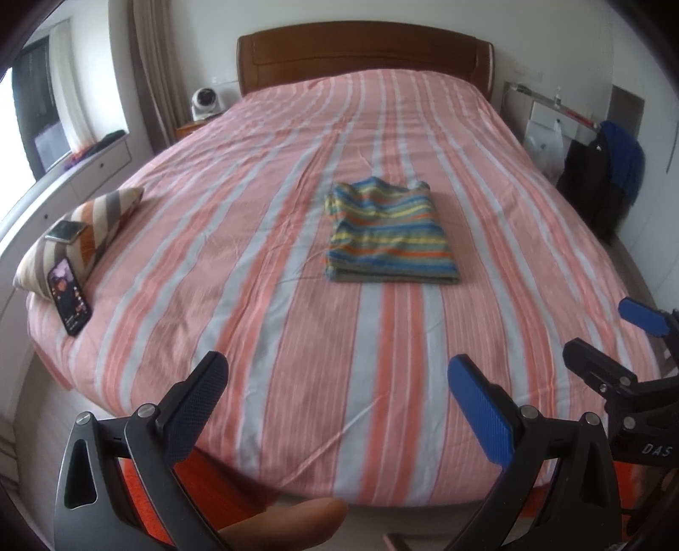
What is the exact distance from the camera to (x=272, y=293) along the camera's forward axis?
0.322m

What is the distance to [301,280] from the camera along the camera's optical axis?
33.7 cm

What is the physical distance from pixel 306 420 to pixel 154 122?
242.9 cm

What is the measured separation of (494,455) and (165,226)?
1.908 ft

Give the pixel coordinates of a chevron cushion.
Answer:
[91,229]

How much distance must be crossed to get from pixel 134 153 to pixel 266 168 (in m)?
1.898

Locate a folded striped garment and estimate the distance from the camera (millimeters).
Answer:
[388,233], 363 millimeters

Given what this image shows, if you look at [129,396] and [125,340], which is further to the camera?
[125,340]

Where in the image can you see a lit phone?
[70,303]

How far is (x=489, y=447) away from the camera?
62 mm

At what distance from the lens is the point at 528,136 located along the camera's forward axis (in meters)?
1.087

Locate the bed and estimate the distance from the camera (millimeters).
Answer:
(263, 322), 295 millimeters

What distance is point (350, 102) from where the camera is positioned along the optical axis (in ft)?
3.651

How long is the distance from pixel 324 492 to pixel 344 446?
5.8cm

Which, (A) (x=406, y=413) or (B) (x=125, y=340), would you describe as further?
(B) (x=125, y=340)

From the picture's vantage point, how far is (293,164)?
0.585 metres

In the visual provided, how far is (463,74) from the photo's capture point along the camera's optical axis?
1161 millimetres

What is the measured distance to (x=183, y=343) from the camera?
0.901 feet

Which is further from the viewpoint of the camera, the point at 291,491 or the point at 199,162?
the point at 199,162

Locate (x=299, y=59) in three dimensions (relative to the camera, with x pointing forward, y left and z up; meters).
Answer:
(1.264, 0.251, 1.481)

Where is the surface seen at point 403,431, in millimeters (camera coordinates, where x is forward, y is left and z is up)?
(215, -64, -145)
